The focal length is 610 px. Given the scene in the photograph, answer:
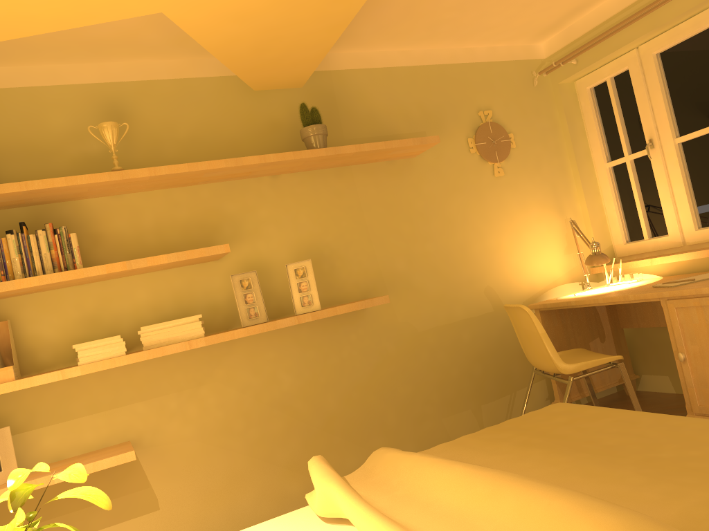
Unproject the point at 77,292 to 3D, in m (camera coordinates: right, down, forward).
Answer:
(-1.29, 0.13, 2.86)

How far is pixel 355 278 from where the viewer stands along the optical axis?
3.43 metres

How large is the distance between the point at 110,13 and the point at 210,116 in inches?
43.2

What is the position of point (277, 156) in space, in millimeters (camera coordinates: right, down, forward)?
(-379, -535, 3012)

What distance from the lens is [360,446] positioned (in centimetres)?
331

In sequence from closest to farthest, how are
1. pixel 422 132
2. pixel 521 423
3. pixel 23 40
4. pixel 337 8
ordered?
pixel 521 423, pixel 337 8, pixel 23 40, pixel 422 132

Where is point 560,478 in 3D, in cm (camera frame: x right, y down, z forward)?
(55, 57, 165)

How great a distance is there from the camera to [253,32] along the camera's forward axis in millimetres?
2509

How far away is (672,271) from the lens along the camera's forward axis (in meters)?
3.60

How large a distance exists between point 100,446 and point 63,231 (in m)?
0.99

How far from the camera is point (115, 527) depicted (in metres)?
2.80

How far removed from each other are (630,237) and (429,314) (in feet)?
4.95

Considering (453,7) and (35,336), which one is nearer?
(35,336)

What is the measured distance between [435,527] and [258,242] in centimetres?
201

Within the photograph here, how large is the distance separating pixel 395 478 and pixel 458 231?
2.07m

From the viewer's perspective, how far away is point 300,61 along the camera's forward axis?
2.91m

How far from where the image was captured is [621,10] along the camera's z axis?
359 cm

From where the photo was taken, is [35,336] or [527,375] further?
[527,375]

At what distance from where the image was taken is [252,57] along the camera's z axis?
9.03 ft

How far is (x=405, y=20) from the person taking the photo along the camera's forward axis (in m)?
3.31

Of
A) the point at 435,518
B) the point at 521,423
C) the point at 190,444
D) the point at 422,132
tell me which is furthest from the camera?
the point at 422,132

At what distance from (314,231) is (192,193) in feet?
2.23

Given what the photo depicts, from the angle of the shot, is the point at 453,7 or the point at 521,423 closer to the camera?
the point at 521,423
